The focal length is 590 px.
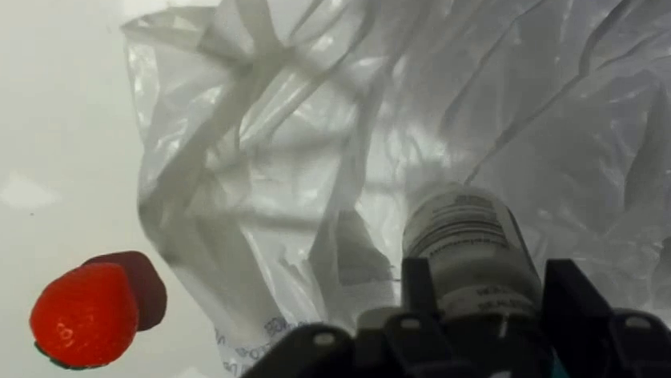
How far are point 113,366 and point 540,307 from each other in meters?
0.252

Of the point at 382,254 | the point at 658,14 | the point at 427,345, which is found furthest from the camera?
the point at 382,254

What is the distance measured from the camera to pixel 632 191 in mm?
222

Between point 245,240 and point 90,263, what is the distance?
9.4 cm

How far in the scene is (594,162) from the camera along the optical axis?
0.220 metres

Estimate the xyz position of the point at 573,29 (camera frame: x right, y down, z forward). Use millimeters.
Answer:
(85, -57, 205)

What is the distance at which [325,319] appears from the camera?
0.247 metres

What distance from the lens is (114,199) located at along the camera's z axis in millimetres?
273

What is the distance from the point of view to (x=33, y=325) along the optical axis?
0.260 m

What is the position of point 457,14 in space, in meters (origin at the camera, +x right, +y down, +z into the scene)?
(0.043, -0.062, 0.208)

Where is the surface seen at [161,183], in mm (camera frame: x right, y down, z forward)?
(-69, -2, 241)

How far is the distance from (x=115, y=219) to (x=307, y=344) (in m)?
0.188

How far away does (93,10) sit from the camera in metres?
0.235

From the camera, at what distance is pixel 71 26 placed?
23.9 cm

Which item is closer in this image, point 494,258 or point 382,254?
point 494,258

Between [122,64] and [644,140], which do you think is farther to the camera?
[122,64]

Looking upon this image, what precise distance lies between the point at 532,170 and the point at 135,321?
0.611ft

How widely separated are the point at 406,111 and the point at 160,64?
93 mm

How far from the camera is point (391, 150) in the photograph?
0.230 meters

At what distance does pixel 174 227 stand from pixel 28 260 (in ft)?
0.315

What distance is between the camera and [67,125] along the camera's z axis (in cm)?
25.8

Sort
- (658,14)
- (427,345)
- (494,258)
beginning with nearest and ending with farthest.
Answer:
(427,345), (494,258), (658,14)
